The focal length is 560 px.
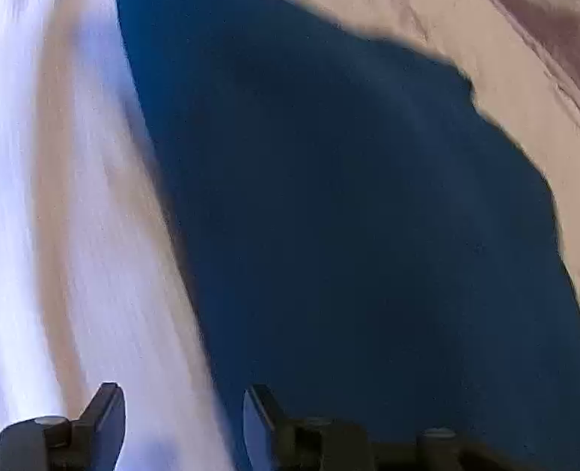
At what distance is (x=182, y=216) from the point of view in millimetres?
233

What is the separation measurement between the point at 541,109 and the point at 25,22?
0.517 metres

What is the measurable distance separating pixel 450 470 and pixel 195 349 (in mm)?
143

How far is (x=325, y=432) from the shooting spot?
0.324 feet

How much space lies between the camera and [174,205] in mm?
233

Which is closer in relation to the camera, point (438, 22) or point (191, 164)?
point (191, 164)

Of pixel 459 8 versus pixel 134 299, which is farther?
pixel 459 8

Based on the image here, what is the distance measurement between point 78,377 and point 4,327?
0.031 meters

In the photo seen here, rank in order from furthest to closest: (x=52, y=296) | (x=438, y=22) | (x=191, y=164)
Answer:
(x=438, y=22)
(x=191, y=164)
(x=52, y=296)

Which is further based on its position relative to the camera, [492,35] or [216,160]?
[492,35]

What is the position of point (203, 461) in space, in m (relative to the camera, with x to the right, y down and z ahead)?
(-0.029, 0.081, 0.190)

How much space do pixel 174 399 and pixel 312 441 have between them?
10.7 centimetres

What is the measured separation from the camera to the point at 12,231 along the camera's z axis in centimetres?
18.6

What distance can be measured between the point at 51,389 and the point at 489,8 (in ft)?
2.010

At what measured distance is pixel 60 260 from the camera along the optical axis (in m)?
0.193

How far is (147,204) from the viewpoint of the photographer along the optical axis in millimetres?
228

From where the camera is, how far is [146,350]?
7.80 inches

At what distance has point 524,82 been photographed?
564 mm

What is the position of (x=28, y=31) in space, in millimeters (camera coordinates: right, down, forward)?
(-118, -98, 232)

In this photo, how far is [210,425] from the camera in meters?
0.199

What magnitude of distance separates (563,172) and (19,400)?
536 millimetres

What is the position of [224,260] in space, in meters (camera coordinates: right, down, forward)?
(-0.027, 0.011, 0.234)

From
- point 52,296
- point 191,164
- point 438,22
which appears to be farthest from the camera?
point 438,22
